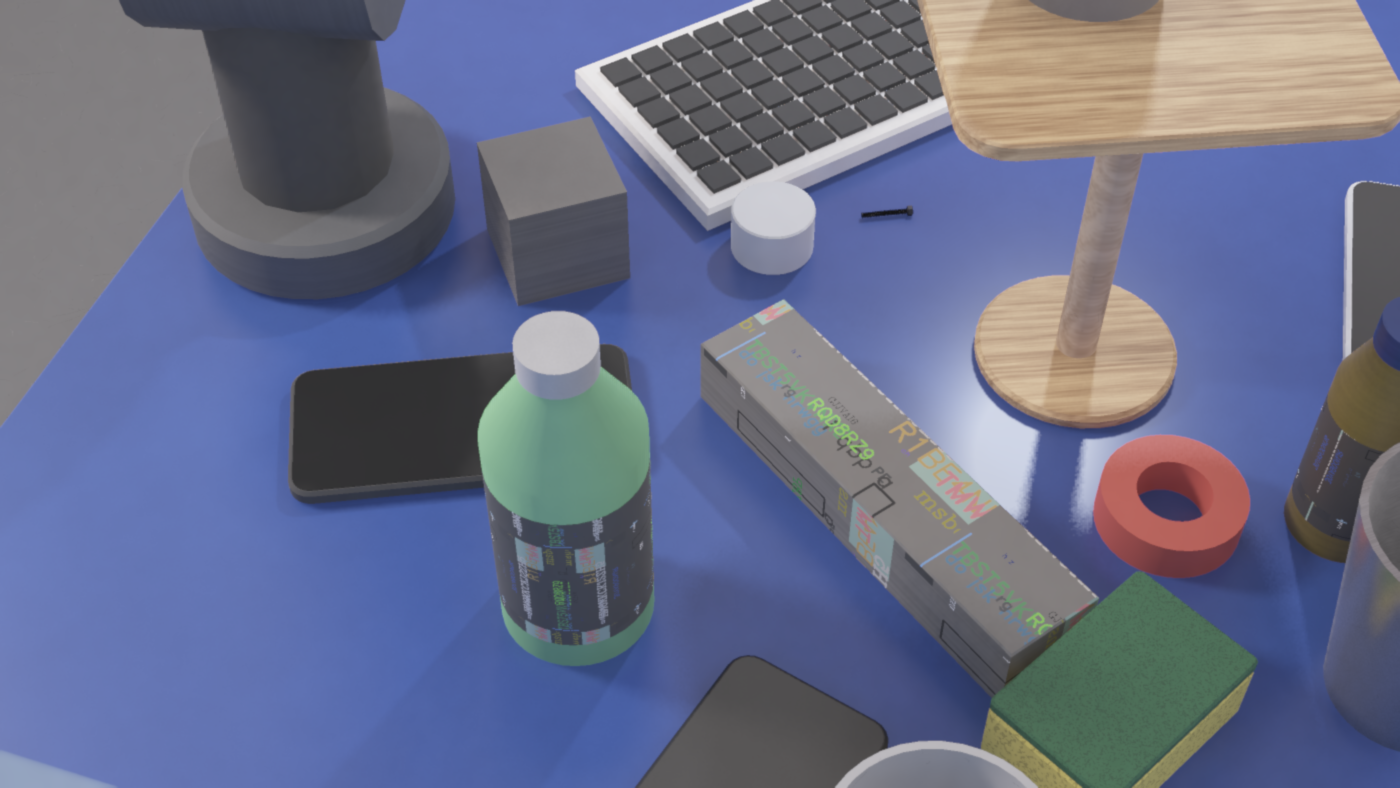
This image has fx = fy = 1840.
Operator: For my depth test, please say which of the box at (892, 496) and the bolt at (889, 212) is the farther object.
Robot: The bolt
Operator: distance from the box at (892, 496) to the bolt at (889, 212), in cm?
Robot: 20.6 cm
Operator: How far away from the viewer does the block at (555, 210) sit, in cm?
Robot: 83.0 cm
Operator: What depth would a depth sensor at the camera report for point (187, 146), in cm?
Robot: 233.3 cm
Operator: camera to point (554, 413) distance pls
Give it in cm.
Robot: 64.3 cm
Operator: Say the depth of point (183, 500). Give it in cm.
Robot: 79.0 cm
Operator: How far from the camera would you say point (87, 745) is, in cm?
Robot: 71.2 cm
Operator: How far does point (1215, 668) lie from the point of view of this shot, in cm?
Robot: 69.2 cm
